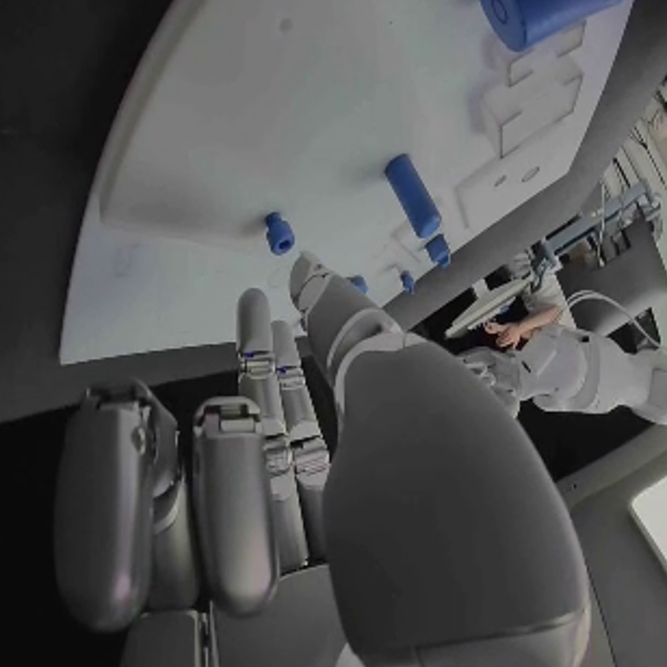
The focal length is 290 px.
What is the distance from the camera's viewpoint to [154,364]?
0.22 m

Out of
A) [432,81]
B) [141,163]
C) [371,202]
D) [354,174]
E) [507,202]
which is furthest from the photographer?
[507,202]

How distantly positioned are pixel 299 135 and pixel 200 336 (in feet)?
0.54

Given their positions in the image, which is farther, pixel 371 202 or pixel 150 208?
pixel 371 202

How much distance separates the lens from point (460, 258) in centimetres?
44.8

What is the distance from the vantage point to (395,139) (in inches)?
6.09

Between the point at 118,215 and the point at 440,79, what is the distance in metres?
0.16

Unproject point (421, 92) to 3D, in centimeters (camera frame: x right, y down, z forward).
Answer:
(4.3, -10.4, 13.3)

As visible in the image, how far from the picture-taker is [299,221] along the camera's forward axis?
0.18m

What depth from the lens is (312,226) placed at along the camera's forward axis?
0.615ft

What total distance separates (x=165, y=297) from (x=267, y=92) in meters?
0.12

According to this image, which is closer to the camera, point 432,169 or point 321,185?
point 321,185

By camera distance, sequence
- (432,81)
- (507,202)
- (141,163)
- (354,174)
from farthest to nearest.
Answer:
(507,202)
(354,174)
(432,81)
(141,163)

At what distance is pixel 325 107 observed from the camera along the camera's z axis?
0.385 ft

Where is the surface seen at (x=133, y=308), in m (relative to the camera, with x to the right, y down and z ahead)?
(-0.124, -0.016, 0.159)

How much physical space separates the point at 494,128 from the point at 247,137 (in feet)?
0.48

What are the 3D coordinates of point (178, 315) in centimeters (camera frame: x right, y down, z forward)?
(-11.1, -1.3, 19.4)

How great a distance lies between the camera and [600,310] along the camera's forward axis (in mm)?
1073

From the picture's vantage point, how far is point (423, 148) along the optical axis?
17.1 cm

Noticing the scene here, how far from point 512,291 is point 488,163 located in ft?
4.93

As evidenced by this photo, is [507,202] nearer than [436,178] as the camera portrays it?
No

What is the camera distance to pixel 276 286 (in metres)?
0.23

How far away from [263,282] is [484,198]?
0.715ft
